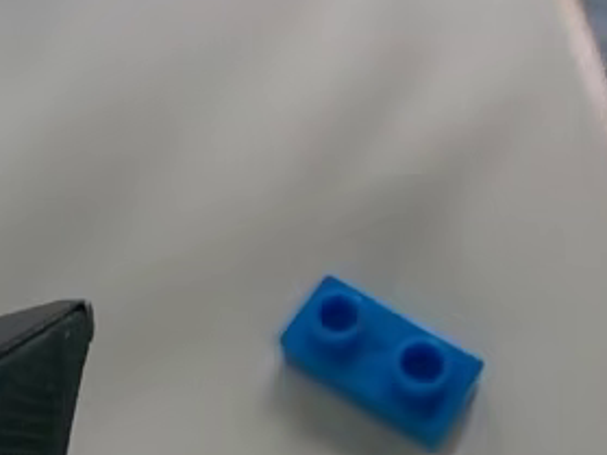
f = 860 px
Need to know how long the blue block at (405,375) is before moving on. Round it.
3 cm
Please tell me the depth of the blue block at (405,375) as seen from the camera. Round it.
14 cm
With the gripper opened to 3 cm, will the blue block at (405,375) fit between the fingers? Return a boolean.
True
